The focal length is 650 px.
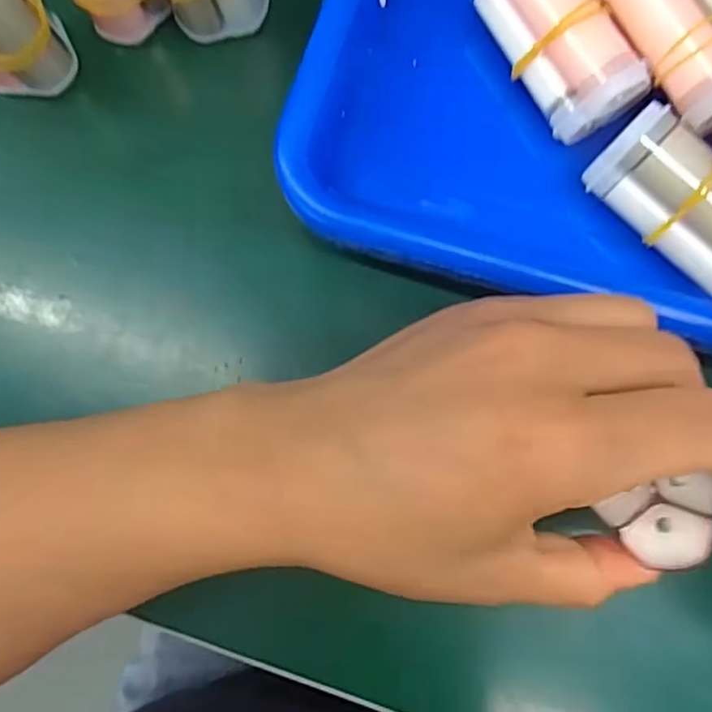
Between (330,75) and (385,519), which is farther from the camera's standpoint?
(330,75)

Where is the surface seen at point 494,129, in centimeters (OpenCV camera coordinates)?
(5.5, -8.9, 24.8)

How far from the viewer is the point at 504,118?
9.79 inches

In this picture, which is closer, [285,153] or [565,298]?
[565,298]

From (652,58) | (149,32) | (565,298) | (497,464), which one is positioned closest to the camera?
(497,464)

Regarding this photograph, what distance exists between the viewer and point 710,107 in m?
0.20

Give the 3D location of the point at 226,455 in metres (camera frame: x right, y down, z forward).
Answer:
(-0.033, 0.025, 0.169)

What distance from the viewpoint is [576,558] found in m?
0.18

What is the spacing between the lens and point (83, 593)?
0.609 ft

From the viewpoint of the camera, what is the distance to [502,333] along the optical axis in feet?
0.49

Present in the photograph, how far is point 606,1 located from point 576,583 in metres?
0.18

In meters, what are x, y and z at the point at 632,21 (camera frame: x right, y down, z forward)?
(0.091, -0.110, 0.203)

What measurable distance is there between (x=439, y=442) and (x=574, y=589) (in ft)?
0.22

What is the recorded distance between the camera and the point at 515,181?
0.24m

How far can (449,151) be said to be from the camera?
0.24 meters

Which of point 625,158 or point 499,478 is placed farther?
point 625,158

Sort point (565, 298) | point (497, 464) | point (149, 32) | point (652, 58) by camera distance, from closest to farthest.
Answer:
1. point (497, 464)
2. point (565, 298)
3. point (652, 58)
4. point (149, 32)

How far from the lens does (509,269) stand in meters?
0.21

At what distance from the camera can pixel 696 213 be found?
20.0 cm

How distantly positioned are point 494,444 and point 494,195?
0.13 m

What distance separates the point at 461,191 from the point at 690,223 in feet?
0.26

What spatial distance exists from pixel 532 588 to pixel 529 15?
17.8 cm
